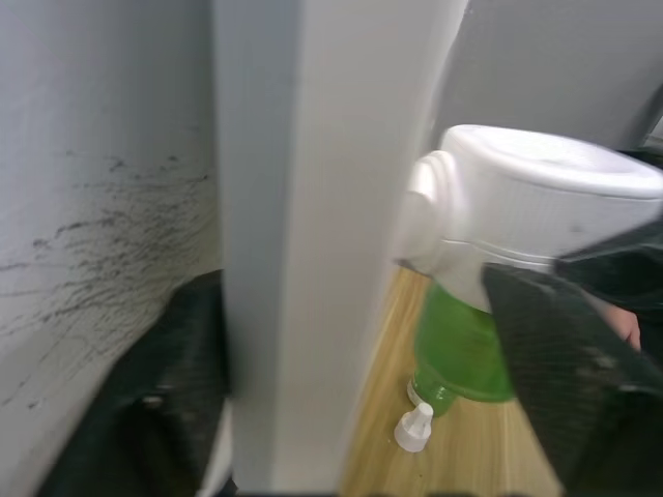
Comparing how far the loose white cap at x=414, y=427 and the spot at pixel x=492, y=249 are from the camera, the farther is the loose white cap at x=414, y=427.
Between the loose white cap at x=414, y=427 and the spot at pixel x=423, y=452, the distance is 2.6 cm.
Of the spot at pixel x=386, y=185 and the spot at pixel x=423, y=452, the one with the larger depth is the spot at pixel x=423, y=452.
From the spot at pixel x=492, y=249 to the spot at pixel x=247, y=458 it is 7.6 cm.
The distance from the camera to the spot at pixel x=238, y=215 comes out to 6.1 cm.
